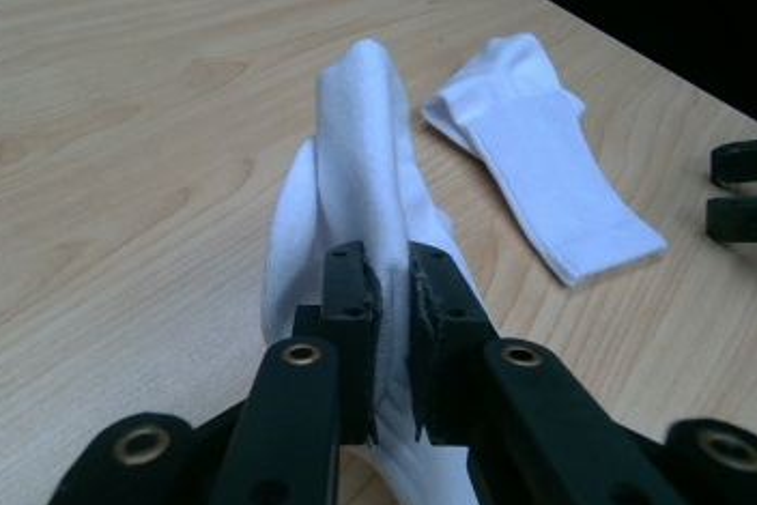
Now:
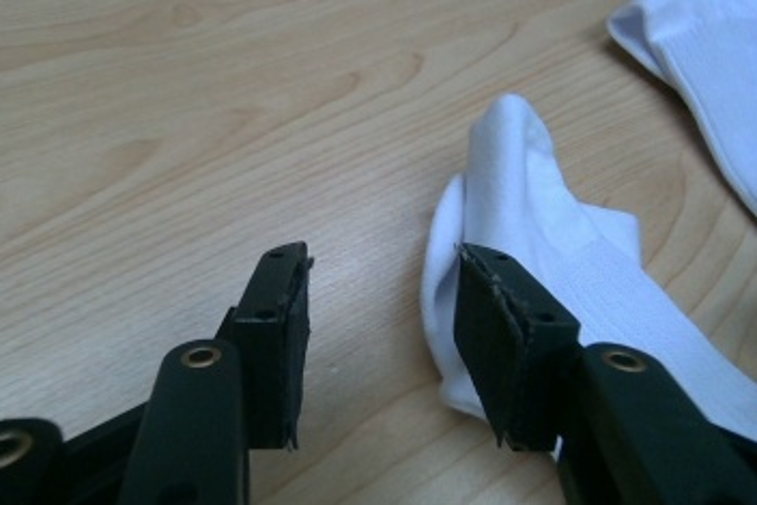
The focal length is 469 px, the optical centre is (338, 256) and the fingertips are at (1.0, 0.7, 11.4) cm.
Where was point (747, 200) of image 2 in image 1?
[546, 258]
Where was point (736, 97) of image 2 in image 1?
[531, 166]
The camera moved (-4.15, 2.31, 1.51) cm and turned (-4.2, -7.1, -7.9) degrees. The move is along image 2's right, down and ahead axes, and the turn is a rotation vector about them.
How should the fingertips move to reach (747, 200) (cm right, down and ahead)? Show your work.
In image 1: (546, 258)
Lens distortion: small
Corrected for the turn = (546, 258) rotated by (4.2, 7.1, 7.9) degrees = (620, 257)
Parallax in x = 620 − 747 = -127 px
Pixels from centre = 620 − 338 = 282 px
Depth = (focal length × move right − pixels from centre × move ahead) / parallax = (469 × (-4.15) − 282 × 1.51) / (-127) = (-1946.35 − 425.82) / (-127) = -2372.17 / (-127) = 18.7 cm
Right of the camera ≈ 16.5 cm
Down from the camera ≈ -2.2 cm
Offset = (right, down, depth) − fingertips = (16.5, -2.2, 18.7) − (1.0, 0.7, 11.4) = (15.5, -2.9, 7.3) cm
Between the fingers? no
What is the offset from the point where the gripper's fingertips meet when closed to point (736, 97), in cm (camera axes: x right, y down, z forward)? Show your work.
In image 1: (531, 166)
Lens distortion: small
Corrected for the turn = (531, 166) rotated by (4.2, 7.1, 7.9) degrees = (621, 157)
Parallax in x = 621 − 736 = -115 px
Pixels from centre = 621 − 338 = 283 px
Depth = (focal length × move right − pixels from centre × move ahead) / parallax = (469 × (-4.15) − 283 × 1.51) / (-115) = (-1946.35 − 427.33) / (-115) = -2373.68 / (-115) = 20.6 cm
Right of the camera ≈ 17.7 cm
Down from the camera ≈ -7.1 cm
Offset = (right, down, depth) − fingertips = (17.7, -7.1, 20.6) − (1.0, 0.7, 11.4) = (16.7, -7.8, 9.2) cm
Between the fingers? no
